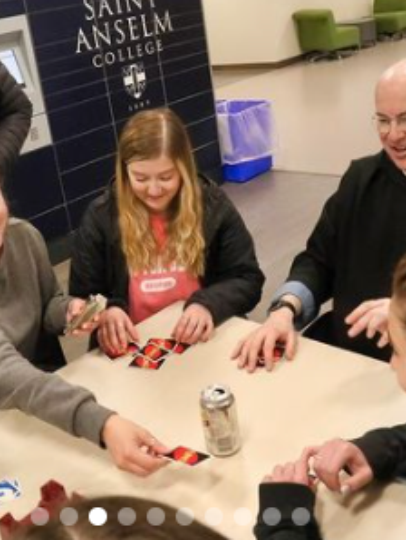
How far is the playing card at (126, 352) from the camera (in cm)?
185.1
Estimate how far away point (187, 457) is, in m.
1.37
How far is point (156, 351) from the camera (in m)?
1.81
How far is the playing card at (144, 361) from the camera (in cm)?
177.2
